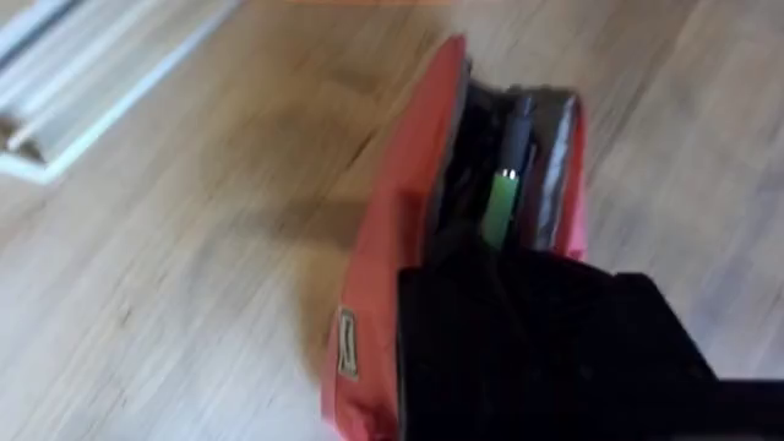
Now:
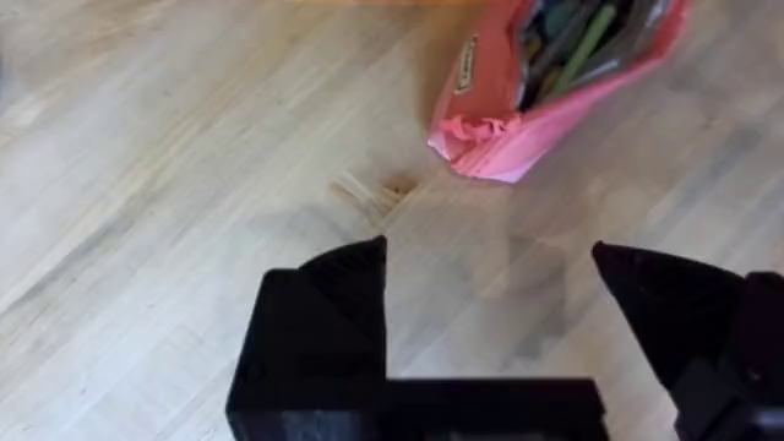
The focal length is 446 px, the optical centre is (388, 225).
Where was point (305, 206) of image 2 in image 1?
out of view
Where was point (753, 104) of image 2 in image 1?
[709, 262]
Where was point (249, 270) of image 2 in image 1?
out of view
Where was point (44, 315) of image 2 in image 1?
out of view
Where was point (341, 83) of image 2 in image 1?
[202, 366]
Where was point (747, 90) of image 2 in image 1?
[697, 246]
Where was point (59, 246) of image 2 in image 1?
out of view
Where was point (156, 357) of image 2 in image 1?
out of view
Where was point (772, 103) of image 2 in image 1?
[730, 255]
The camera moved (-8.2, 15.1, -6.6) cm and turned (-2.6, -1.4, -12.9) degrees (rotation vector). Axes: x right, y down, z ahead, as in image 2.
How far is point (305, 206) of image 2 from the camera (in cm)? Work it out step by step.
Match in image 1: out of view, so can't triangulate
Depth ≈ 32.8 cm
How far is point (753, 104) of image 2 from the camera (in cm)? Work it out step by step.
Match in image 1: (709, 262)
Lens distortion: small
Without the rotation = (709, 262) rotated by (2.6, 1.4, 12.9) degrees = (709, 315)
Shift in y = 315 - 104 = 211 px
Pixels from centre = 315 - 225 = 90 px
Depth = (focal length * move down - pixels from centre * move ahead) / shift = (446 * 15.1 - 90 * (-6.6)) / 211 = (6734.6 - (-594)) / 211 = 7328.6 / 211 = 34.7 cm
